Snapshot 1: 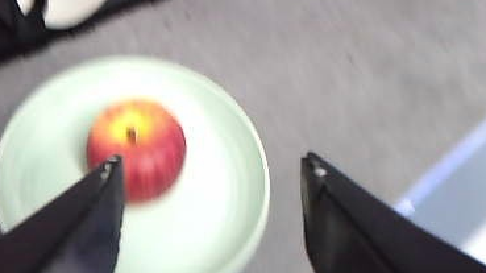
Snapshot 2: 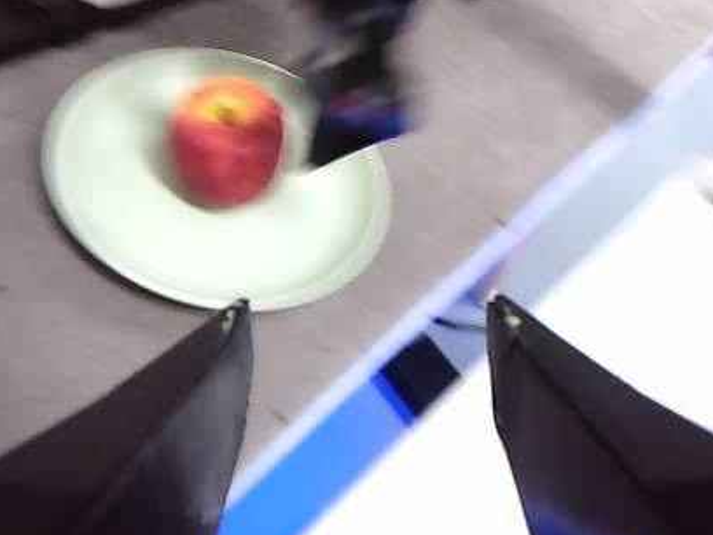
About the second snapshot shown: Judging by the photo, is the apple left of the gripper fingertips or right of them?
left
